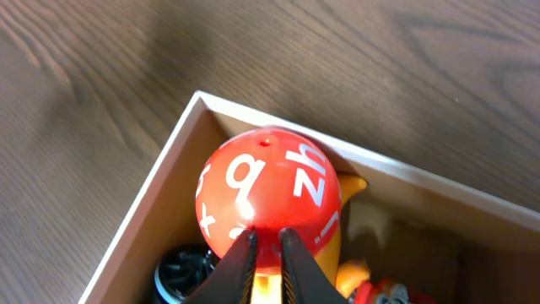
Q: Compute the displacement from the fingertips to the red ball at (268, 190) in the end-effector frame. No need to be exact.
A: right by 0.00 m / up by 0.02 m / forward by 0.01 m
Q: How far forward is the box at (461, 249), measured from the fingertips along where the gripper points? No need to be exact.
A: about 0.08 m
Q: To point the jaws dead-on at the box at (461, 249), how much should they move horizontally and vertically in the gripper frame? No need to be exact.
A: right by 0.14 m / down by 0.07 m
